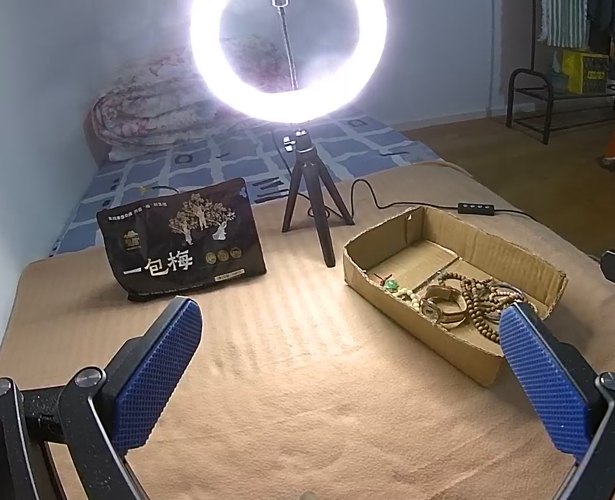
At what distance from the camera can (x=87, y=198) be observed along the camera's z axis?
36.43 inches

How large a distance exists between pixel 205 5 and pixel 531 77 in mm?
2158

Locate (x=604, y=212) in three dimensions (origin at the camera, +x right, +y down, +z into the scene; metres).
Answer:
(1.132, -0.104, 1.042)

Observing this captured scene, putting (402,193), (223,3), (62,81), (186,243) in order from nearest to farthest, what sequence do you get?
(223,3)
(186,243)
(402,193)
(62,81)

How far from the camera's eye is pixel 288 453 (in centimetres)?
31.8

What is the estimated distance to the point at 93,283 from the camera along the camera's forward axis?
56.7 cm

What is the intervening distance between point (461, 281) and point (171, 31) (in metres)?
1.514

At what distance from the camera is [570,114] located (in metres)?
1.891

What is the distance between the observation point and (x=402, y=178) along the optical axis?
74.9cm

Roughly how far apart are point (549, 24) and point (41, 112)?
7.467ft

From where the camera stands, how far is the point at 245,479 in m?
0.298

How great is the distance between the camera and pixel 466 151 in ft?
5.361

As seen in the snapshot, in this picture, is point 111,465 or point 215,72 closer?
point 111,465

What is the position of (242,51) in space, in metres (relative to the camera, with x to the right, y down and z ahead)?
(-0.235, -0.651, 1.064)

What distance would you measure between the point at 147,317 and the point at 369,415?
1.120 ft

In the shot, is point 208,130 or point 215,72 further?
point 208,130

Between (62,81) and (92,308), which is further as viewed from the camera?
(62,81)

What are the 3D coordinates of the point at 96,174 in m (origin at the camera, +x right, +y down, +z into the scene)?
(-0.747, -0.236, 1.093)

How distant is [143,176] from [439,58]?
1.685 m

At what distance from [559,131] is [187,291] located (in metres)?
2.192

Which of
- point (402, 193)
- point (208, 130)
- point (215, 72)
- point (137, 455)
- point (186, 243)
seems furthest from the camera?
point (208, 130)

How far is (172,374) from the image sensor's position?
3.93 inches

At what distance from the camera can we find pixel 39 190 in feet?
2.296
